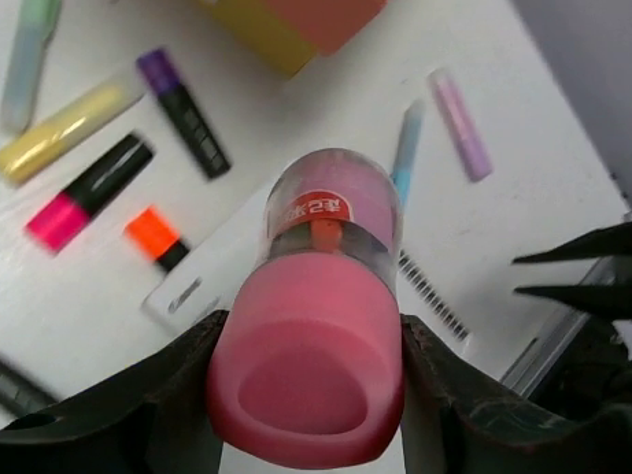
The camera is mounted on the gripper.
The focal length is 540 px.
| the spot at pixel [140, 332] z-depth | 40 centimeters. |
| distance from camera to the spot at pixel [433, 402] | 9 centimeters. |
| the spot at pixel [348, 444]-to-spot at pixel [410, 244] depth gap | 41 centimeters. |
| farther one between the spot at pixel [274, 271] and the spot at pixel [454, 150] | The spot at pixel [454, 150]. |
| the spot at pixel [410, 244] to the spot at pixel [433, 402] dist | 44 centimeters. |
| the spot at pixel [623, 33] camera range | 60 centimeters. |
